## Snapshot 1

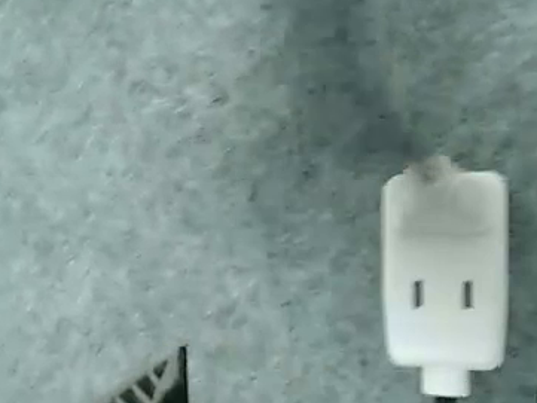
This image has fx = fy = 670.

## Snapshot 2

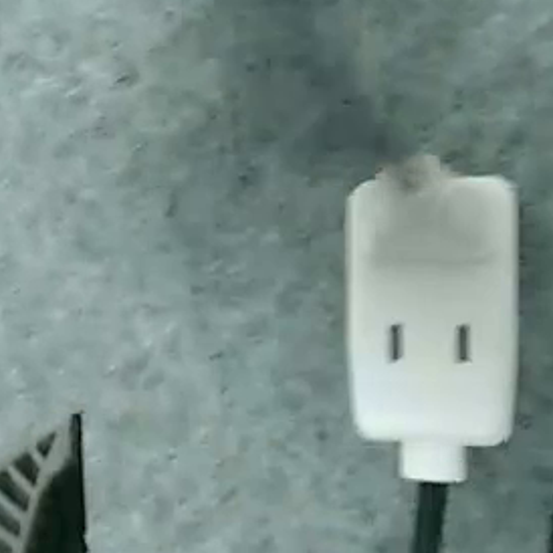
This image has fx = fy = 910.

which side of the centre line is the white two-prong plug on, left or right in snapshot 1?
right
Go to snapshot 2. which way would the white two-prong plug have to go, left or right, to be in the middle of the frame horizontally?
left
